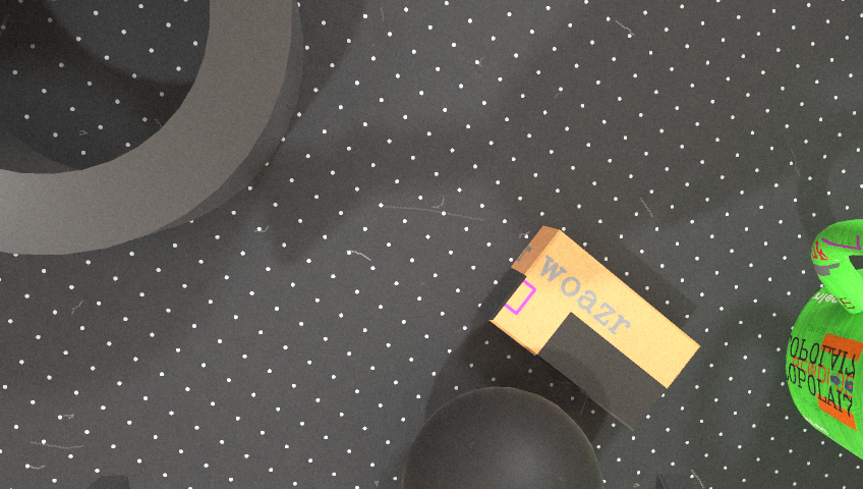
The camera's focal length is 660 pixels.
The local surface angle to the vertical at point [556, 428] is 27 deg.
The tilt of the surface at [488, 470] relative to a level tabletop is 37 deg.
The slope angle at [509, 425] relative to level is 63 deg.
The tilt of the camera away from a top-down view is 10 deg.
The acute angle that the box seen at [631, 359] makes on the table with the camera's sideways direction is 39 deg.
